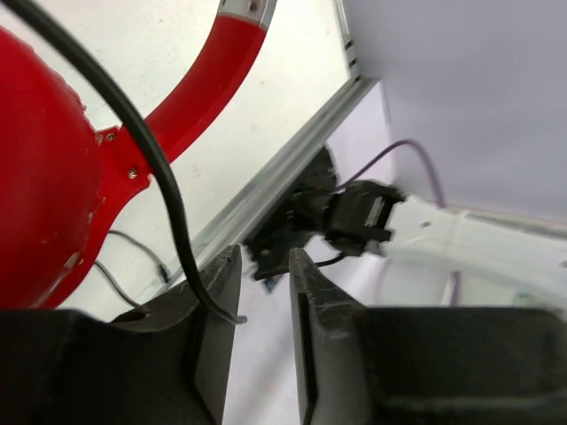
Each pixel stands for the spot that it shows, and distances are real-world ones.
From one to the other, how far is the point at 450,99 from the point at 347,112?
0.556 ft

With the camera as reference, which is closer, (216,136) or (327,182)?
(216,136)

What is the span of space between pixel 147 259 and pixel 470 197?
0.62m

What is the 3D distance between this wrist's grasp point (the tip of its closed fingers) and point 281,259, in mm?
338

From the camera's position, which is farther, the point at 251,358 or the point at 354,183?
the point at 251,358

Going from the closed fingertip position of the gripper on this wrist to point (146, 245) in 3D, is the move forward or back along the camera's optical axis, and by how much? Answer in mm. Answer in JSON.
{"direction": "forward", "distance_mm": 177}

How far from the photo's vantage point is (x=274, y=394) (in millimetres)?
549

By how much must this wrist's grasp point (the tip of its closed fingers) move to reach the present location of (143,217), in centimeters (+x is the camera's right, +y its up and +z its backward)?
(-11.7, 1.5, -16.9)

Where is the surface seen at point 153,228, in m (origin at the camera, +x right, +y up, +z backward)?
(-0.117, -0.012, -0.329)

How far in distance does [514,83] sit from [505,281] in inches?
12.82

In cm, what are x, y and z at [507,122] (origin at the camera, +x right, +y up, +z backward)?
(35.9, 14.5, -53.6)

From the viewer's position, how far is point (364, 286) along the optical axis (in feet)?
2.43

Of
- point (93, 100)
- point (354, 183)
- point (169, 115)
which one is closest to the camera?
point (169, 115)

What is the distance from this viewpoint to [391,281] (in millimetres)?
800

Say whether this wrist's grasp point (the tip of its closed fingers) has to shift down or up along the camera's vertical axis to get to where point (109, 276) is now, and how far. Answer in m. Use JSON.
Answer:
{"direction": "down", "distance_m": 0.036}

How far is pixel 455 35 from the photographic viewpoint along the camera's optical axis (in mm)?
489

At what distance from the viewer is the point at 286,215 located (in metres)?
0.47

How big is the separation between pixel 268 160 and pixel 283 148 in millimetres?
32

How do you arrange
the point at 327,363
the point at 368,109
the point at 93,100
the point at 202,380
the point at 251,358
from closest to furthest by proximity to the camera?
the point at 327,363 < the point at 202,380 < the point at 93,100 < the point at 251,358 < the point at 368,109

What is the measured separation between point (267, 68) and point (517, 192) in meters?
0.51

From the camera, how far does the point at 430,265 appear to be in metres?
0.37

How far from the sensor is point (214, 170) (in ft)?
1.22

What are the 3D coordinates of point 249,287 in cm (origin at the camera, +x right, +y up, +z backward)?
(-3.5, -9.2, -45.0)

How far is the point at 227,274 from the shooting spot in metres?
0.11

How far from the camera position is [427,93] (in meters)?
0.58

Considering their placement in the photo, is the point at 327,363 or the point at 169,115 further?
the point at 169,115
